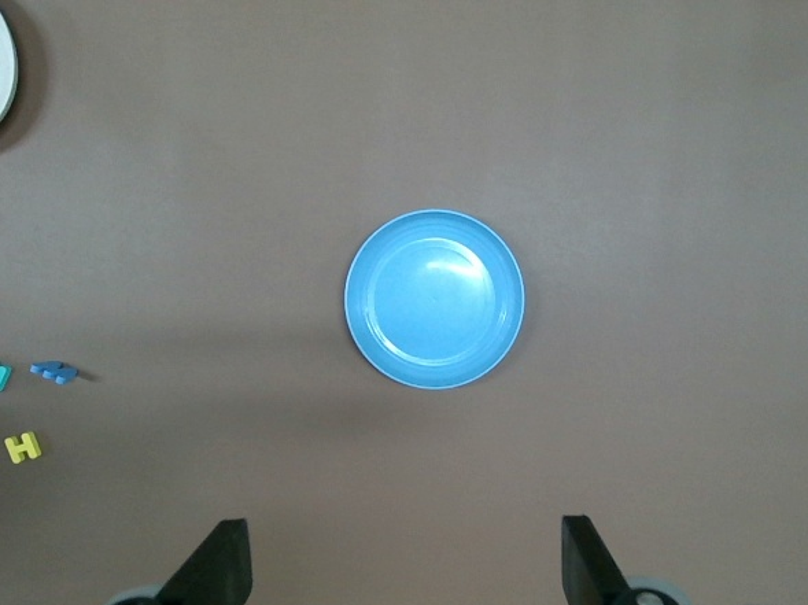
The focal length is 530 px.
The blue plate at (434, 298): still ahead of the fingertips after they advance 0.72 m in the direction they face?
no

how far left right up down to get on the blue plate at (434, 298)
0.006 m to the right and 0.046 m up

